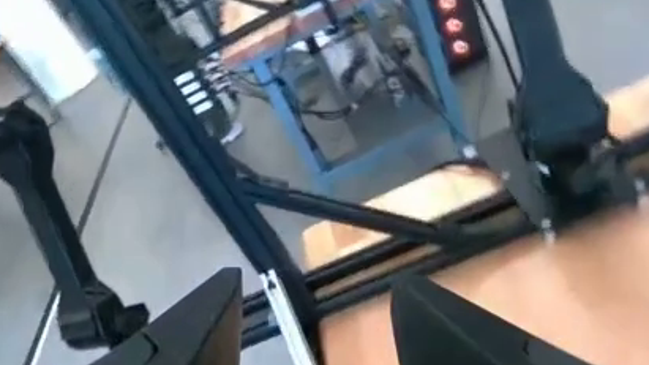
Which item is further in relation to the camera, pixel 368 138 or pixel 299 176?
pixel 299 176

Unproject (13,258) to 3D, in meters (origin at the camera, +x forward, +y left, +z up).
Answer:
(3.210, 2.083, -0.506)

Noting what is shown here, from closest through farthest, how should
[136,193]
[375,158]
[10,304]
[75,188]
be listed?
[375,158]
[10,304]
[136,193]
[75,188]

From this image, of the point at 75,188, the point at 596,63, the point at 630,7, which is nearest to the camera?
the point at 596,63

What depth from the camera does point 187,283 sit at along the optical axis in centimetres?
224.2

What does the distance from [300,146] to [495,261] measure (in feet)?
4.60

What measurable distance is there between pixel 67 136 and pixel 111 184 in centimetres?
170.8

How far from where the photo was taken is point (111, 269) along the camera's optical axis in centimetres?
260.0

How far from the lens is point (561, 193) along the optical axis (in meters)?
0.64

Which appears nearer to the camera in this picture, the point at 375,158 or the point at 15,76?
the point at 375,158

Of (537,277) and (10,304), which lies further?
(10,304)

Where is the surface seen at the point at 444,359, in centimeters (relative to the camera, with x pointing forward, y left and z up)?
(8.2, -1.9, -2.8)

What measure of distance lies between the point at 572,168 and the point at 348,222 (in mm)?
261

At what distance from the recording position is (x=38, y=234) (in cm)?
58.6

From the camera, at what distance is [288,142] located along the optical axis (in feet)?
9.25

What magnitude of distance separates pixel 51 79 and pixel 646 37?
16.446 ft

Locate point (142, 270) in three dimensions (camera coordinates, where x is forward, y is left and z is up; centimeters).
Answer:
(246.9, 91.0, -44.2)

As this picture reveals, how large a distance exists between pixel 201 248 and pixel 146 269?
0.33 metres

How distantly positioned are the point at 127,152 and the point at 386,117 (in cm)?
238.9

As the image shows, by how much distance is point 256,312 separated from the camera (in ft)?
2.29

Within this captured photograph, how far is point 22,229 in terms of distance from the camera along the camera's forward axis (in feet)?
11.52

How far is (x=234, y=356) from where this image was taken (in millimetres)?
94

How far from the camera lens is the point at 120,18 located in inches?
17.47
